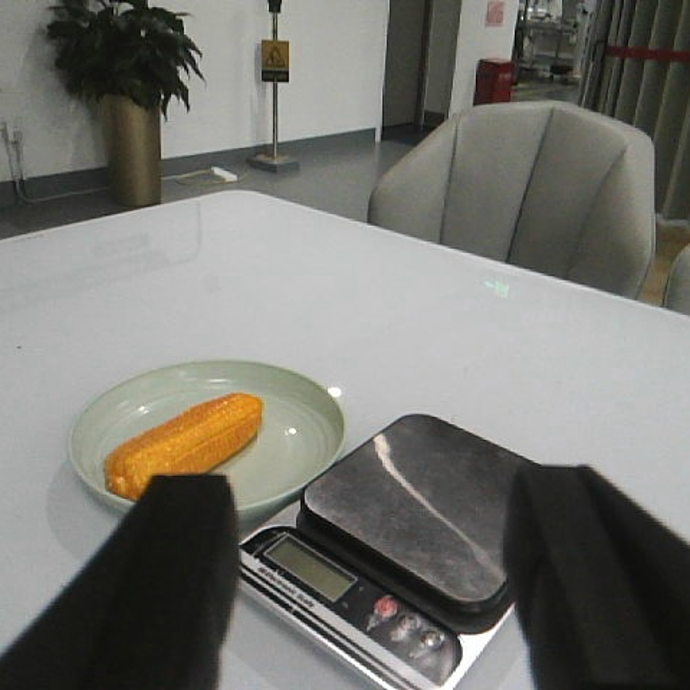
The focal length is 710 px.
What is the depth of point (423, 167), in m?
1.24
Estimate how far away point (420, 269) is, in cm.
92.4
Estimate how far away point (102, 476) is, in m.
0.48
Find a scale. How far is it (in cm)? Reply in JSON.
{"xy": [383, 567], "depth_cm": 40.0}
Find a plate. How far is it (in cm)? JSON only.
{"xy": [296, 444], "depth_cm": 53.6}
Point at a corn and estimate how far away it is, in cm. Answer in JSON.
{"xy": [194, 442], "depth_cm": 47.9}
